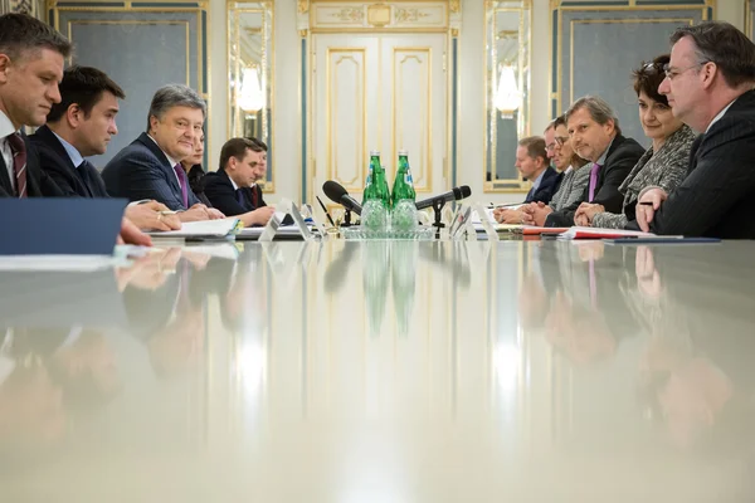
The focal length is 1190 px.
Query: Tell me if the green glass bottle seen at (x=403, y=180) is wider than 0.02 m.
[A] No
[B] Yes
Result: [B]
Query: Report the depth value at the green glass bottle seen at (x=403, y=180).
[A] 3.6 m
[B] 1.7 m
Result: [A]
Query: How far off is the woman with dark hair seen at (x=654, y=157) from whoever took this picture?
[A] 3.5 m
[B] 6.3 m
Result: [A]
